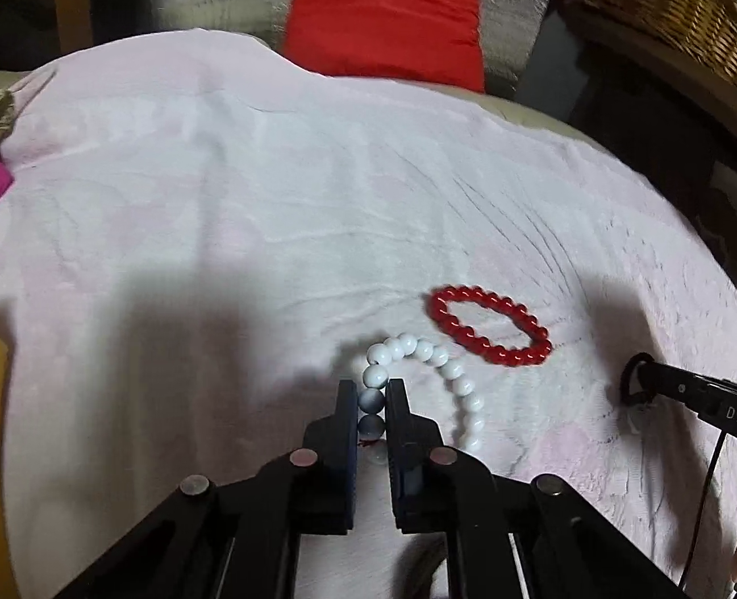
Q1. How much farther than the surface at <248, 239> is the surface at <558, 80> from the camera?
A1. Approximately 55.0 cm

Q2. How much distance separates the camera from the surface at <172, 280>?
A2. Approximately 17.6 cm

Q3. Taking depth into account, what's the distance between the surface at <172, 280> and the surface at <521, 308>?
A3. Approximately 20.2 cm

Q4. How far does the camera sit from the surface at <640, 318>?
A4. Approximately 21.4 cm

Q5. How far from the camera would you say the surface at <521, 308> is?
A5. Approximately 18.9 cm

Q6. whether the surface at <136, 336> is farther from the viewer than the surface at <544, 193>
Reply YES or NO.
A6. NO

